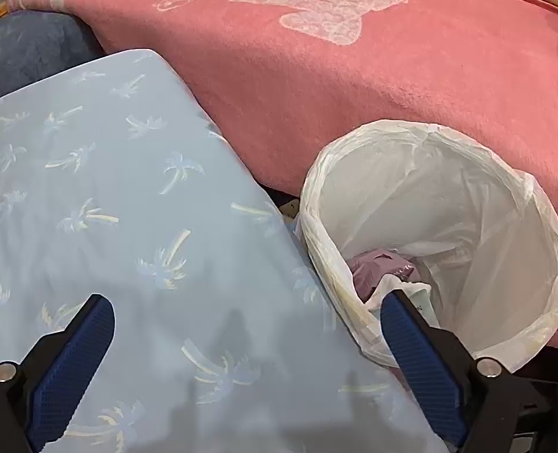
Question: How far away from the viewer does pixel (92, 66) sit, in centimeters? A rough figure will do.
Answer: Approximately 43 centimeters.

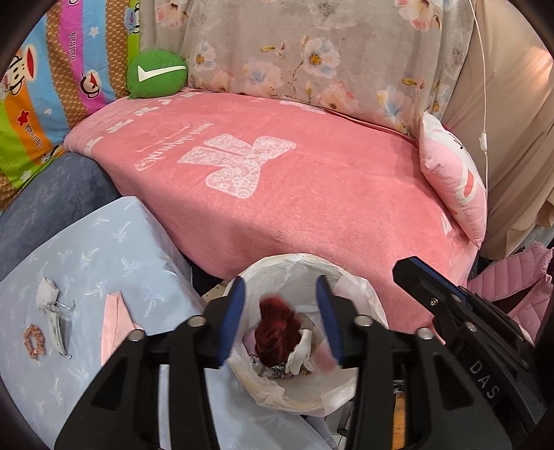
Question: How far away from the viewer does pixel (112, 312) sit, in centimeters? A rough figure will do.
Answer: Approximately 24 centimeters.

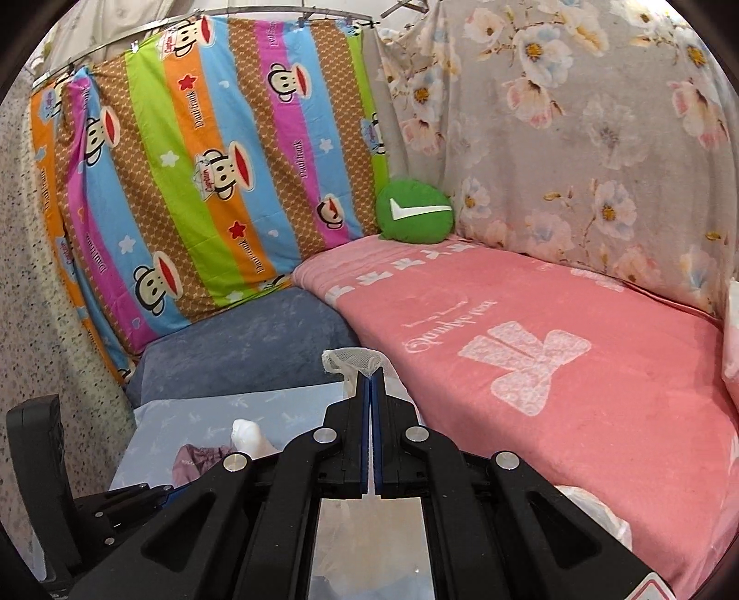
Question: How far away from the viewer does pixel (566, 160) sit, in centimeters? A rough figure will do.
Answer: Approximately 63 centimeters.

